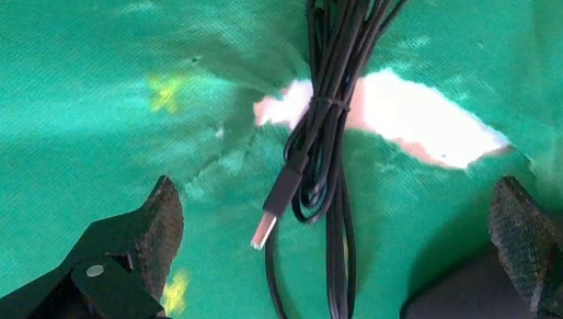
camera to the point @ x=447, y=314 distance pls
I need it in cm. Leave out the unit. -> 20.6
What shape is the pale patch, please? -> It is a long, irregular shape with uneven edges.
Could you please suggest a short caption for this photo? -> A bundled black USB cable lies on green fabric between two dark gripper fingers.
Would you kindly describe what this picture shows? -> A black cable with a USB plug is folded into a bundle on a green cloth with a whitish patch and yellow marks, with dark gripper fingers at the lower left and right.
At what distance from the camera does point x=269, y=316 appear, in cm? Leave out the unit. -> 21.1
